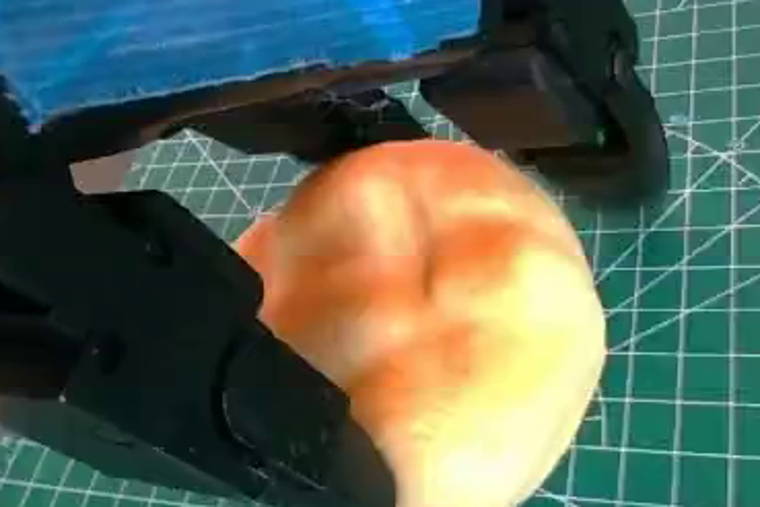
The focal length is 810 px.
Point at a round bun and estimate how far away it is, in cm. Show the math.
Location: (431, 281)
Opposite edges: (359, 154), (525, 497)
Span in pixels = √((525 - 359)² + (497 - 154)²) = 381 px
Real span ≈ 6.4 cm
Distance = focal length · real span / span in pixels = 810 · 6.4 / 381 = 13.6 cm
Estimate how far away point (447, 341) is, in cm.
13.1
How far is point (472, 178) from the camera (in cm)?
14.4
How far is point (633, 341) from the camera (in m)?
0.160
